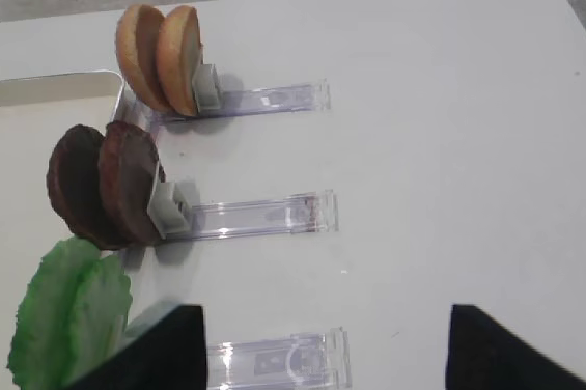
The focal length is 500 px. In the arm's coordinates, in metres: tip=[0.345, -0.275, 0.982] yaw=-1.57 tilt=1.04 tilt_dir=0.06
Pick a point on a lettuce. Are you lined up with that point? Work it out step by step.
Lettuce: pixel (71, 311)
Spot straight below the gripper: below the image
Offset right in the image ≈ -0.136 m
Offset up in the image ≈ 0.068 m
Image right, in the arm's axes = (cos(yaw), sin(yaw)) = (cos(-1.57), sin(-1.57)) = (0.001, -1.000)
Image up, in the arm's axes = (-sin(yaw), cos(yaw)) = (1.000, 0.001)
Move = offset right * image right + offset up * image up = -0.136 * (0.001, -1.000) + 0.068 * (1.000, 0.001) = (0.068, 0.136) m
Target = tip + move = (0.345, -0.275) + (0.068, 0.136) = (0.413, -0.139) m
Length of the move = sqrt(0.068^2 + 0.136^2) = 0.152 m
Lined up (within 0.02 m)? 0.152 >= 0.02, so no
